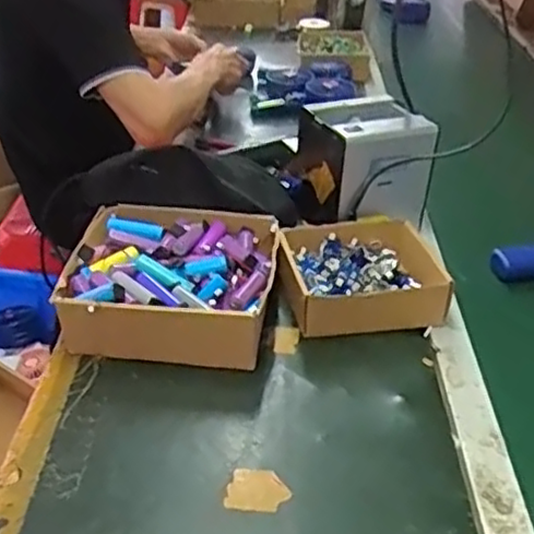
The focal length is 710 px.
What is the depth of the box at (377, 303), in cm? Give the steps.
Endpoints: (279, 279), (452, 279)
Actual span ≈ 19.4 cm
Span in pixels = 452 - 279 = 173 px
Distance = focal length · actual span / span in pixels = 710 · 19.4 / 173 = 79.6 cm
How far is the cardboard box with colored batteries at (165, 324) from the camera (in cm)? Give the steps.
Endpoints: (54, 288), (272, 288)
Actual span ≈ 23.7 cm
Span in pixels = 272 - 54 = 218 px
Distance = focal length · actual span / span in pixels = 710 · 23.7 / 218 = 77.2 cm
